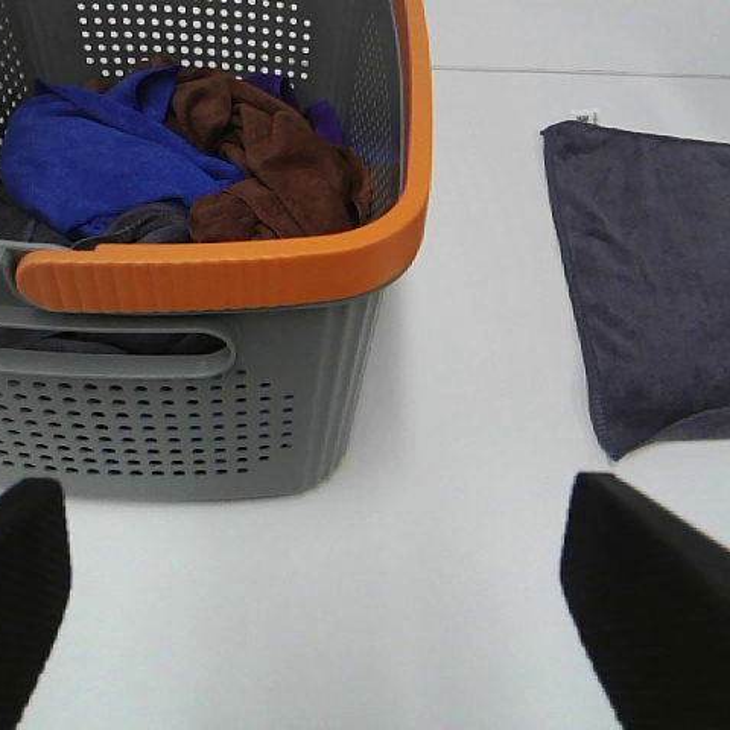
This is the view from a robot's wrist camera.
Which way is the blue cloth seen at (x=85, y=155), left or right of the gripper jaws? left
Relative to the claw's center line in the wrist camera, how far up or down is the blue cloth seen at (x=85, y=155) (centimeters)? Number only. Use signs: + is down. -0.8
The blue cloth seen at (x=85, y=155) — how far ahead of the fingertips along the approach axis (centimeters)? Number only. 37.9
